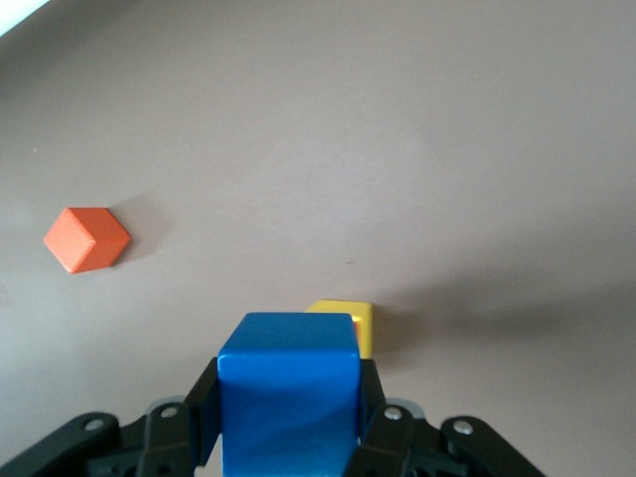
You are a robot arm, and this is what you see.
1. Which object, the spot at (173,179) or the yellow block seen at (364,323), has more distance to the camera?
spot at (173,179)
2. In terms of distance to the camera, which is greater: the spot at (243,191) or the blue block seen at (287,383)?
spot at (243,191)
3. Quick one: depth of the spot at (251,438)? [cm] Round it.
14
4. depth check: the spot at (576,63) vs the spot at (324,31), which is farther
spot at (324,31)
